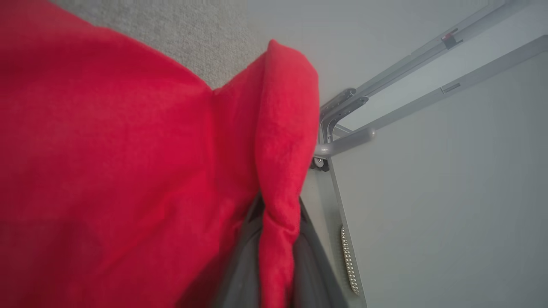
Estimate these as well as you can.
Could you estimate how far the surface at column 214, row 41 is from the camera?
About 0.151 m
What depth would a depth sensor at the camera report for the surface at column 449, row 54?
About 0.485 m
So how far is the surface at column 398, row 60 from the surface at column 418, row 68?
About 0.060 m
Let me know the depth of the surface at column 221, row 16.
About 0.168 m
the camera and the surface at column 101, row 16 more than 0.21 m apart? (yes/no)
No
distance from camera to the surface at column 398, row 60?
About 0.522 m
